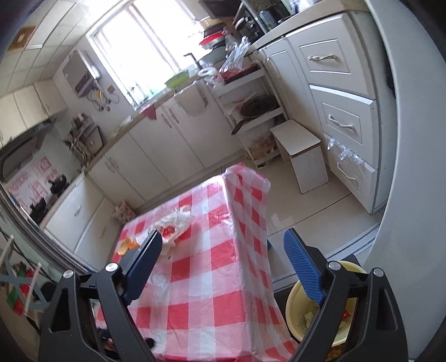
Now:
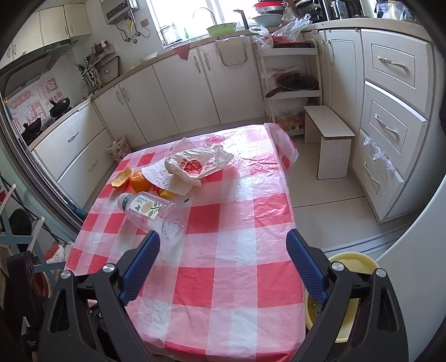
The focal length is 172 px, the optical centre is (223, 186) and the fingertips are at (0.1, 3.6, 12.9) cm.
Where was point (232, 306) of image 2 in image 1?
[200, 326]
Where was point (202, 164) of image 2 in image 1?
[175, 227]
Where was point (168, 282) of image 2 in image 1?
[163, 316]
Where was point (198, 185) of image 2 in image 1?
[173, 245]
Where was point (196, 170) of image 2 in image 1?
[171, 233]
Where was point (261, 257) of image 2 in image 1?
[215, 292]
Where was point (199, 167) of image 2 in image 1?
[173, 230]
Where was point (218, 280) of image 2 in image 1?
[191, 310]
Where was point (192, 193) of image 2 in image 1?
[172, 251]
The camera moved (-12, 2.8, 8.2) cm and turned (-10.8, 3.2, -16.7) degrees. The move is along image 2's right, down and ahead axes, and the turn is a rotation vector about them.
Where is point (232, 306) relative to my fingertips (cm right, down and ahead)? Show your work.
In image 1: (200, 326)
Lens distortion: too large to triangulate
Depth by eye ≈ 16.3 cm
Right of the camera ≈ 1.1 cm
Down from the camera ≈ 13.8 cm
From the fingertips = (right, down, depth) - fingertips = (1.1, 13.8, 16.3) - (0.1, 3.6, 12.9) = (1.0, 10.2, 3.4) cm
Between the fingers? no
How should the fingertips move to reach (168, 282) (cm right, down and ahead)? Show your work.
In image 1: (163, 316)
Lens distortion: too large to triangulate
Depth by eye ≈ 20.4 cm
Right of the camera ≈ -7.6 cm
Down from the camera ≈ 13.5 cm
From the fingertips = (right, down, depth) - fingertips = (-7.6, 13.5, 20.4) - (0.1, 3.6, 12.9) = (-7.7, 9.9, 7.5) cm
Between the fingers? no
